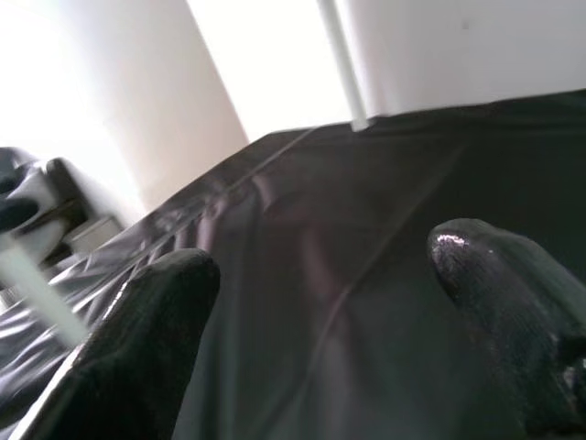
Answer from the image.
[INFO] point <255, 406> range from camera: 26.6 centimetres
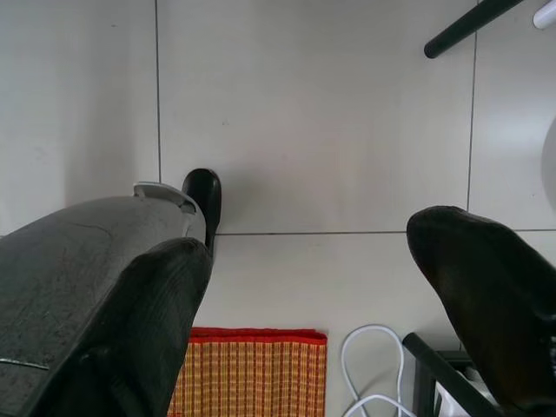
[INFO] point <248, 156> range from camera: 60.6 centimetres
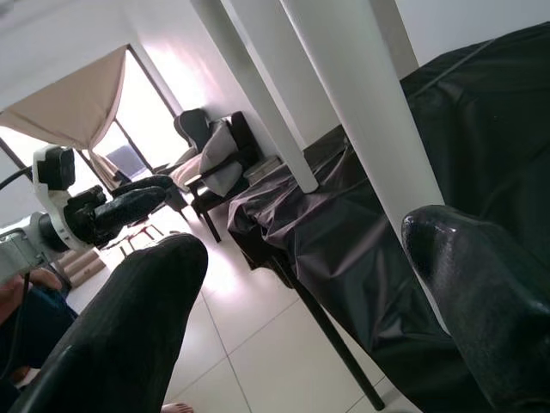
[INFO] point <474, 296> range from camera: 7.1 centimetres
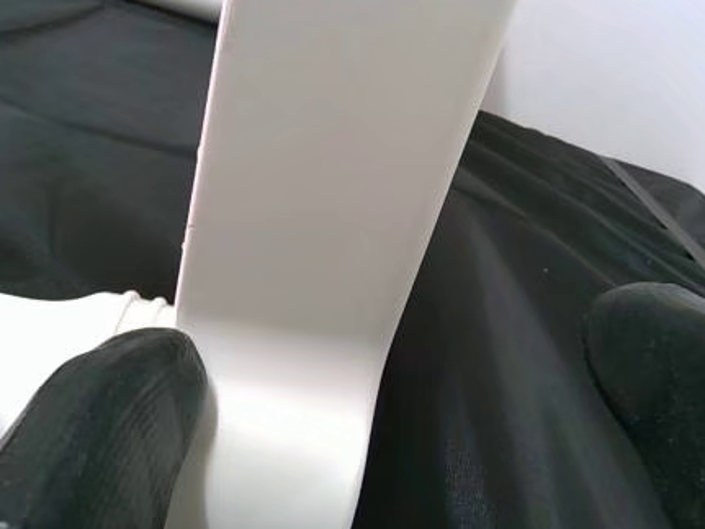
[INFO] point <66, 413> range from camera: 6.5 centimetres
